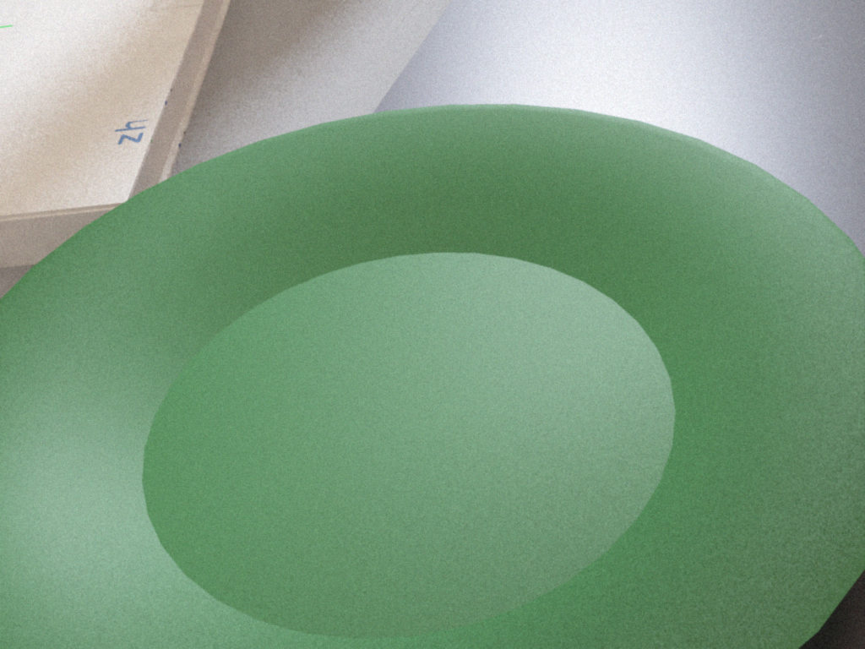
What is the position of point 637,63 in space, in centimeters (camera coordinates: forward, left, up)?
(32.6, -5.6, 7.1)

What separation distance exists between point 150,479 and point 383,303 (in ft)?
0.204

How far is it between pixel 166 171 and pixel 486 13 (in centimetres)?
11.2

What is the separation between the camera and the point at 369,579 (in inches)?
7.80

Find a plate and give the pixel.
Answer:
[438, 398]

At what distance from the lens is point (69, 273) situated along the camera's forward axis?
0.840ft

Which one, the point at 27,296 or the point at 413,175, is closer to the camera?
the point at 27,296

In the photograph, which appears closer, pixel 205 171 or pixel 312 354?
pixel 312 354

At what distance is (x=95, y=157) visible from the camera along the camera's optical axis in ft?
0.987

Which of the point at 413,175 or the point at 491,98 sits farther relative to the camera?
the point at 491,98

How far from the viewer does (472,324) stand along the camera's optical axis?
0.802 feet

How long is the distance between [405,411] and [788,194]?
0.289 feet

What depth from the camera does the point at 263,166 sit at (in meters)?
0.279

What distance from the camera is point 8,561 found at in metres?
0.199

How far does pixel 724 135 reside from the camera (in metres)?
0.292

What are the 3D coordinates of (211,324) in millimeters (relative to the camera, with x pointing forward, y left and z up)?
(255, 47, 0)

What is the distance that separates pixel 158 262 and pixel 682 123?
0.134m

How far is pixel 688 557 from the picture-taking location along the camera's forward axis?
185 mm
